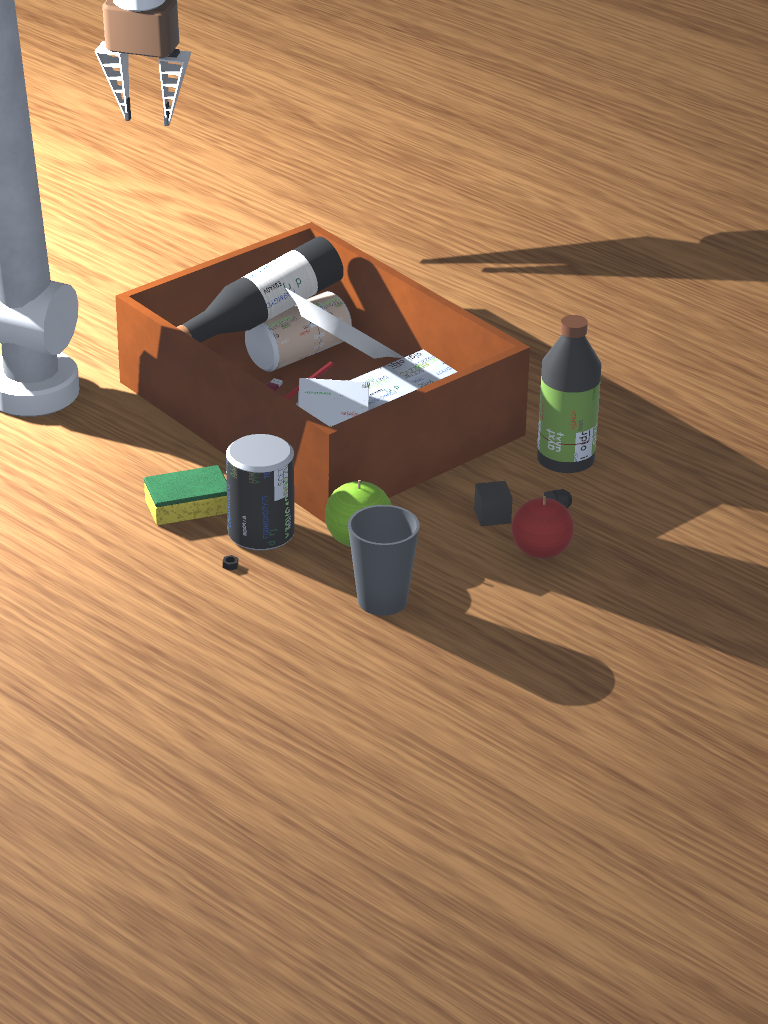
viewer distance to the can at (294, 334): 3.07m
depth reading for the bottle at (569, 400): 2.87m
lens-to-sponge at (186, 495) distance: 2.82m
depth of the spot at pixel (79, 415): 3.01m
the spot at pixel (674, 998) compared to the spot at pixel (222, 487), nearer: the spot at pixel (674, 998)
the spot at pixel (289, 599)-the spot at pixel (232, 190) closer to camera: the spot at pixel (289, 599)
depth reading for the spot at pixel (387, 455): 2.84m
